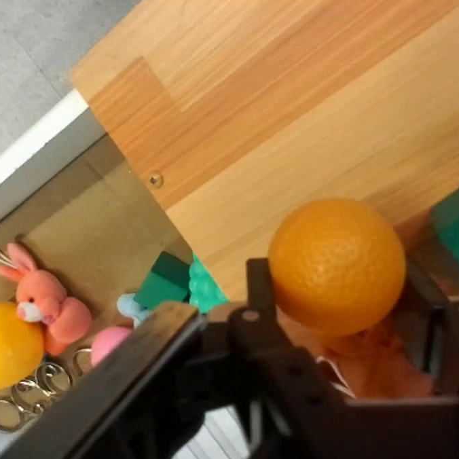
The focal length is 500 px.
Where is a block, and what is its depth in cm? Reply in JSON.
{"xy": [165, 284], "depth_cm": 32.1}
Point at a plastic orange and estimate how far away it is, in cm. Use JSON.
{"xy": [337, 253], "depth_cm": 14.8}
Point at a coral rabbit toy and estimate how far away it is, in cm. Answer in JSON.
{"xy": [47, 307], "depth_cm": 35.1}
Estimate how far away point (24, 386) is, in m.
0.42
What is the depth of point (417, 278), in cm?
14.9
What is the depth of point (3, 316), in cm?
35.0
